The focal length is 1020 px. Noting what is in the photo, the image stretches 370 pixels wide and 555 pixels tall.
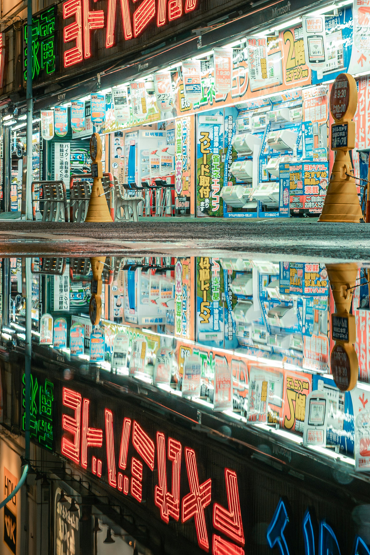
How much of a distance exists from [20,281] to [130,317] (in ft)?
6.61

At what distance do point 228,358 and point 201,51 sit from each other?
16.9 meters

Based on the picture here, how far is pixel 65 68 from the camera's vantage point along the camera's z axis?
2841cm

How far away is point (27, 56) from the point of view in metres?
26.5

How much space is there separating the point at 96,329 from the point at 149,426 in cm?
175

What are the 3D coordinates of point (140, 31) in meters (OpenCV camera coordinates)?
(-1.01, -5.55, 22.59)

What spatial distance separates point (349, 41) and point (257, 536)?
1504cm

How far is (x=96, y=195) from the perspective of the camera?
2235 centimetres

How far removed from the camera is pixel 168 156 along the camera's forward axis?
1055 inches

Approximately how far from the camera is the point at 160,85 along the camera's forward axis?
23.6 meters

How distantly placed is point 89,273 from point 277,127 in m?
14.2

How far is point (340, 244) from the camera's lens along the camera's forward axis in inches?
357

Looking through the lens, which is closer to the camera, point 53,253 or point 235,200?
point 53,253

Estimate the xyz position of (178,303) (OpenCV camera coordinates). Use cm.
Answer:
(-3, 12, 493)

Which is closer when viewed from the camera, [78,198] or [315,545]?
[315,545]

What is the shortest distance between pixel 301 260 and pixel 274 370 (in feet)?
15.6

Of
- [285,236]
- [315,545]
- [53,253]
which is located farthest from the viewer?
[285,236]

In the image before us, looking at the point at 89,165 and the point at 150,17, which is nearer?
the point at 150,17

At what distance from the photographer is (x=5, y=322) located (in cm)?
396

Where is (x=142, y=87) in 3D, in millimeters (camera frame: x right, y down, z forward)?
(-1053, -4702, 24948)

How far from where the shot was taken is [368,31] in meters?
14.9

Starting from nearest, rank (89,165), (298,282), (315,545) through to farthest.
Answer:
(315,545) → (298,282) → (89,165)

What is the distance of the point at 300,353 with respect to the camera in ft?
10.6
